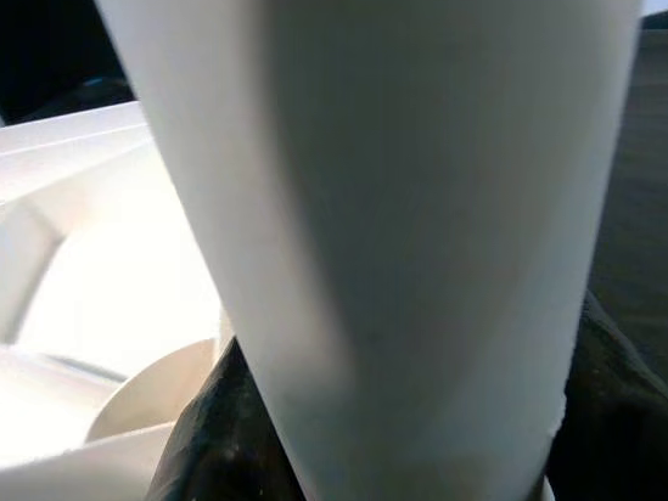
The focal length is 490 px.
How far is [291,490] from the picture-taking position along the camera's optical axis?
0.063 m

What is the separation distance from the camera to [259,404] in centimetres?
6.3

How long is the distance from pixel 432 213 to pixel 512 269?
0.043 ft

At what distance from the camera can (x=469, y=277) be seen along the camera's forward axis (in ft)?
0.176

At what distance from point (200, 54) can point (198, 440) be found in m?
0.044

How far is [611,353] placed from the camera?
0.062 metres

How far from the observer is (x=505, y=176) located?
0.160 ft

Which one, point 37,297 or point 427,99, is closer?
point 427,99

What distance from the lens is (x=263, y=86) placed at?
0.045m

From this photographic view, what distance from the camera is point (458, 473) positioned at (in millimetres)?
56

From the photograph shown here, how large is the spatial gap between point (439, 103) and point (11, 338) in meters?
0.272

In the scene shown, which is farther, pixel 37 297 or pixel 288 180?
pixel 37 297

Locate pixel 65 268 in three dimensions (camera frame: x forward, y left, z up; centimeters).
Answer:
(29.4, 15.7, -1.0)

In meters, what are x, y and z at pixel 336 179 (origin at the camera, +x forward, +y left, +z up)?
(0.048, 0.000, 0.007)

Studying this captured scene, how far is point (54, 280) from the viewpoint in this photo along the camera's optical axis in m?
0.286

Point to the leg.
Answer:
(380, 229)
